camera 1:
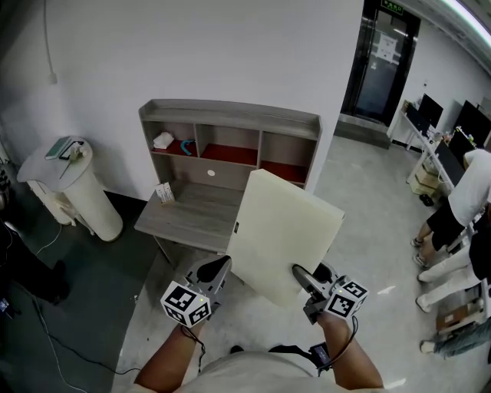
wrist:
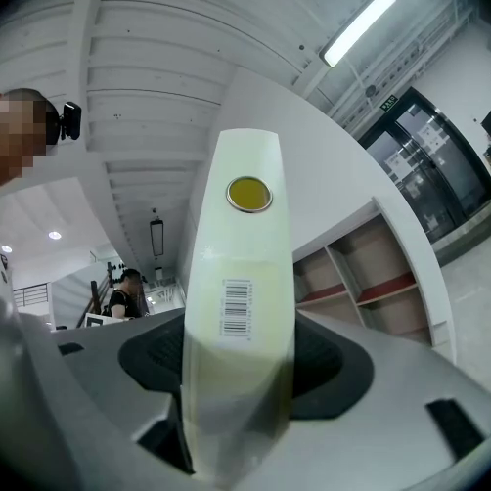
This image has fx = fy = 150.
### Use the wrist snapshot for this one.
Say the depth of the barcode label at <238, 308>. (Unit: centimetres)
7.4

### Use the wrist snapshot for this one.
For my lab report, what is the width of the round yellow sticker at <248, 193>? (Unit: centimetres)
3.1

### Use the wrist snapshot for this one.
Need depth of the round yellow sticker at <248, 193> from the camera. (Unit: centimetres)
10.0

